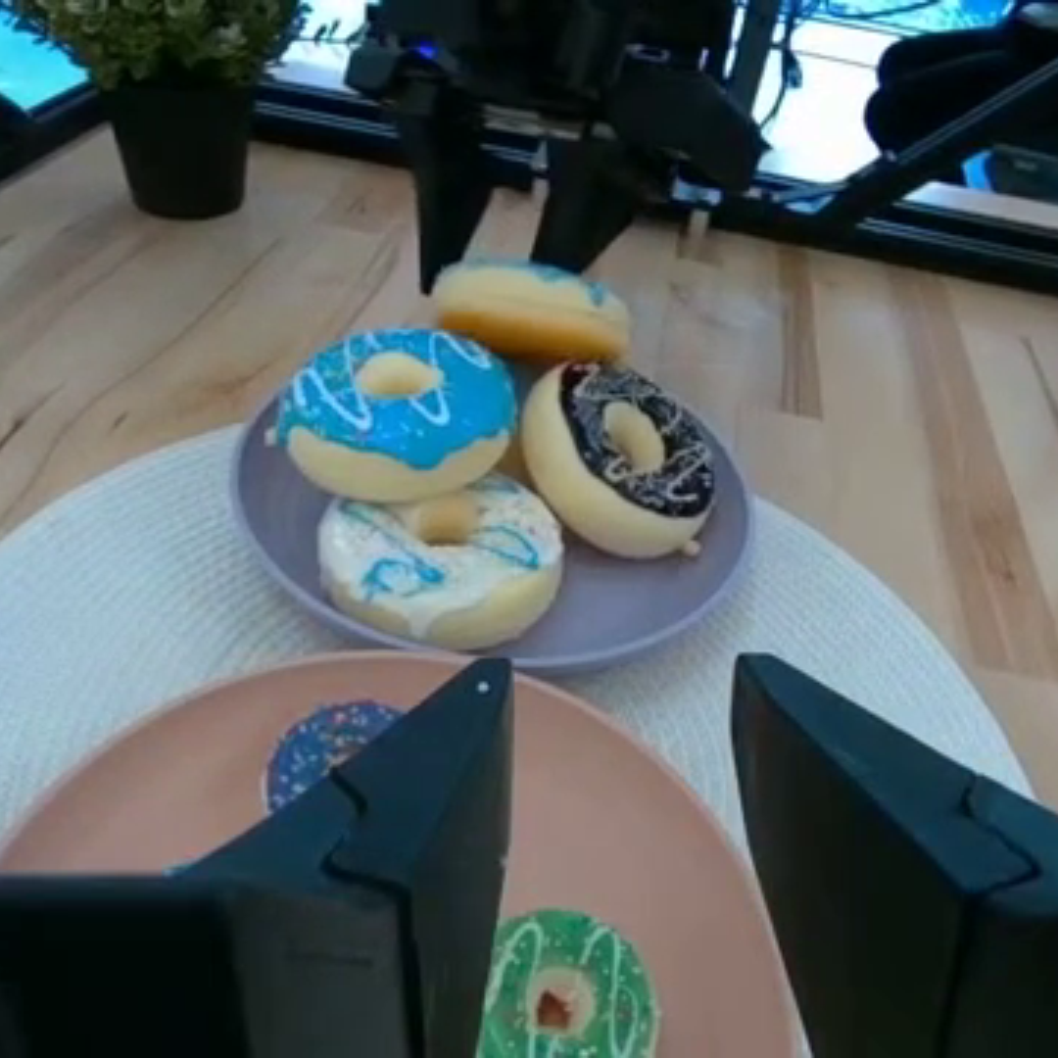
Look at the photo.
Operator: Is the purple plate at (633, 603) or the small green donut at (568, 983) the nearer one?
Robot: small green donut
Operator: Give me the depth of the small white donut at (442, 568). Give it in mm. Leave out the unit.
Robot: 309
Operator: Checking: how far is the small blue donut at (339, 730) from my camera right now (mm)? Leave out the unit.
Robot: 274
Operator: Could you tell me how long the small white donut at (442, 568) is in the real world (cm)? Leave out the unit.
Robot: 7.9
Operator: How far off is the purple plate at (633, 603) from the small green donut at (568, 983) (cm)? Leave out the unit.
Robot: 15.0
